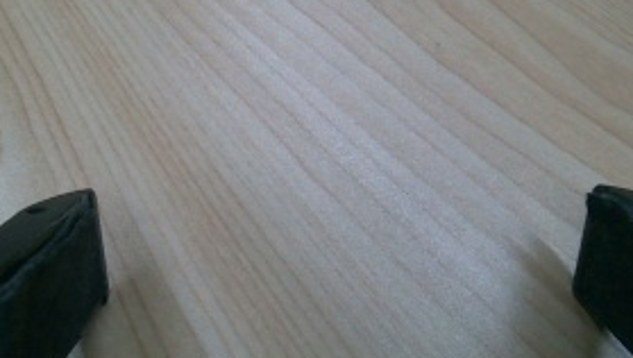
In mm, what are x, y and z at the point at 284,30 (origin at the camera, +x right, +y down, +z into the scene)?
(-8, -39, 129)

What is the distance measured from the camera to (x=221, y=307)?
0.097m

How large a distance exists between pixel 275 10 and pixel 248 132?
0.127 feet

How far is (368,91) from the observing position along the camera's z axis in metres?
0.121

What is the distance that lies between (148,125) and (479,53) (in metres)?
0.085

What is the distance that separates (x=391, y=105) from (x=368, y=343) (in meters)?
0.056

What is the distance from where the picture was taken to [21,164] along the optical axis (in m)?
0.108

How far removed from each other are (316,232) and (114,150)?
0.163 feet

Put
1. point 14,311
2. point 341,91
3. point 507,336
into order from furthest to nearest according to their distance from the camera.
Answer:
point 341,91
point 507,336
point 14,311

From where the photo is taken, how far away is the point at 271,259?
0.334 ft

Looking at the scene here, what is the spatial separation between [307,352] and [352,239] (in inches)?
0.97

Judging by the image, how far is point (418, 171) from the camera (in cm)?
11.3

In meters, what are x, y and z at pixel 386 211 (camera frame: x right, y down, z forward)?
(0.015, 0.007, 0.108)

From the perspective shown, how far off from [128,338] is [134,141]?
0.044 meters

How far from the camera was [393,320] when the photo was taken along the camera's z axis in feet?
0.322

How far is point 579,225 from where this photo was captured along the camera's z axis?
0.109m

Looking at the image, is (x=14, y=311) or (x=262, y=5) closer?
(x=14, y=311)

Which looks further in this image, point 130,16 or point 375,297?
point 130,16

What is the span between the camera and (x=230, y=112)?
0.384 feet

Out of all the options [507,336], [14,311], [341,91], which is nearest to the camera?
[14,311]

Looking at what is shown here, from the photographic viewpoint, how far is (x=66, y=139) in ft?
0.365

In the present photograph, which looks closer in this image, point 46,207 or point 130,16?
point 46,207

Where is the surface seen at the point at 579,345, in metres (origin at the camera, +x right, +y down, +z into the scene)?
(0.051, 0.032, 0.098)
